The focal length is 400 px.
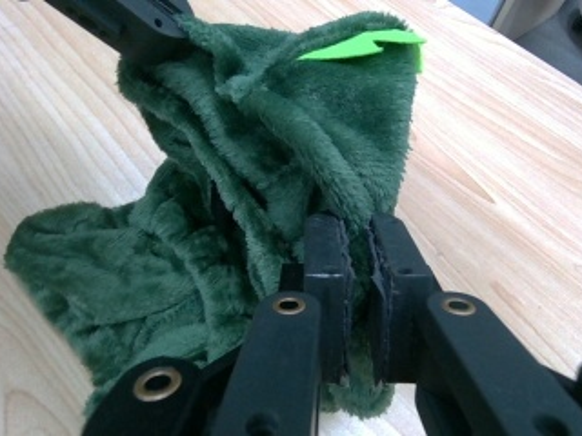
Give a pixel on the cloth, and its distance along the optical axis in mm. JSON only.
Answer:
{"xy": [251, 164], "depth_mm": 128}

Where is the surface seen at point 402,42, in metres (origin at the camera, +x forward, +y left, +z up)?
(0.105, -0.030, 0.048)

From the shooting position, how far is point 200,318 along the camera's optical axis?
187mm

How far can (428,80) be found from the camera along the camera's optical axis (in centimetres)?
32.9

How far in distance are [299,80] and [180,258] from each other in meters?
0.117

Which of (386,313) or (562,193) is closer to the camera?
(386,313)

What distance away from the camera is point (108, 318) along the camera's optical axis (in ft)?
0.593

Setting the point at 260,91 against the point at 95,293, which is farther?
the point at 95,293

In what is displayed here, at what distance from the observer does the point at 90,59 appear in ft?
1.022

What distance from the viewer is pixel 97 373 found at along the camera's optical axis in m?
0.176

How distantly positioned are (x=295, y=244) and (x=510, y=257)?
18.6 centimetres

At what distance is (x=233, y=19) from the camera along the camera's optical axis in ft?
1.162

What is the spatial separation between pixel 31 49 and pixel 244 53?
261 millimetres

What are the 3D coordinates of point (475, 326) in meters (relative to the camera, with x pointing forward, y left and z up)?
(0.062, -0.030, -0.017)

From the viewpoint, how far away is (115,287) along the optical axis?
0.607ft

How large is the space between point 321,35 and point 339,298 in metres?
0.070

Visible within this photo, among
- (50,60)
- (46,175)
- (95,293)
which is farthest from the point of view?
(50,60)

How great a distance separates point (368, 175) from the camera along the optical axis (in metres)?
0.099
